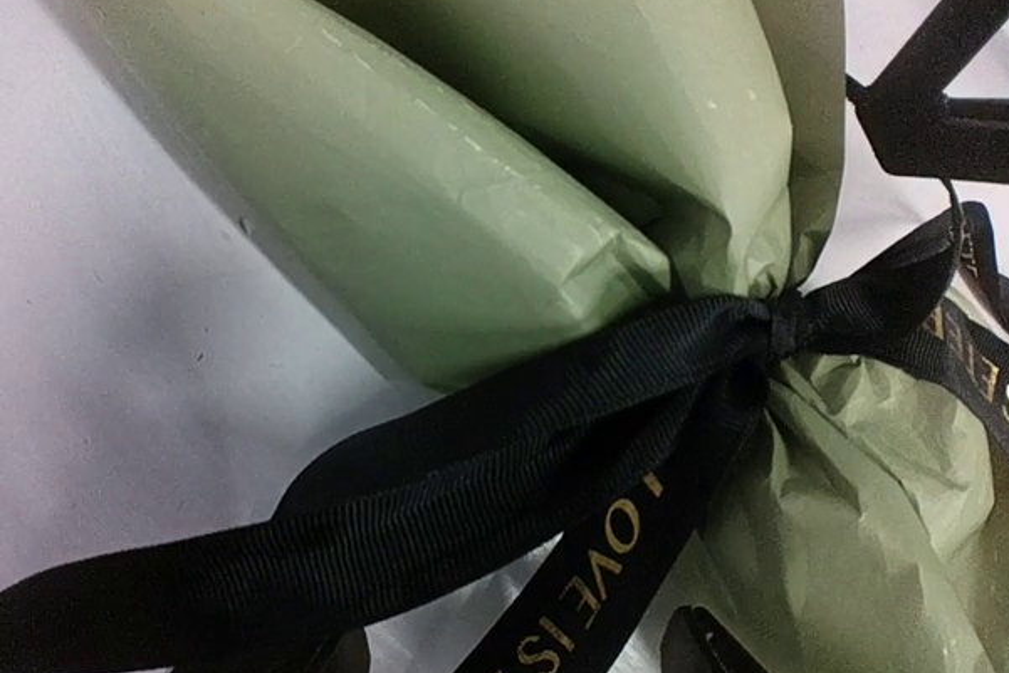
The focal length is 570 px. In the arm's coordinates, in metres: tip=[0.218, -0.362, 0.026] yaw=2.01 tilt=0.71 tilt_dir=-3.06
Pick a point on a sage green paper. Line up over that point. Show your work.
Sage green paper: pixel (878, 561)
Going straight down, the gripper lands at: (508, 619)
Error right in the picture ≈ 0.048 m
Error up in the picture ≈ 0.012 m
Picture right, in the arm's axes = (cos(yaw), sin(yaw)) = (cos(2.01), sin(2.01)) = (-0.425, 0.905)
Picture up, in the arm's axes = (-sin(yaw), cos(yaw)) = (-0.905, -0.425)
Move = error right × picture right + error up × picture up = 0.048 × (-0.425, 0.905) + 0.012 × (-0.905, -0.425) = (-0.031, 0.038) m
New position = tip + move = (0.218, -0.362) + (-0.031, 0.038) = (0.187, -0.324) m
Distance to move = √((-0.031)² + 0.038²) = 0.049 m
Lined up to begin with (within 0.02 m)? 0.049 ≥ 0.02, so no
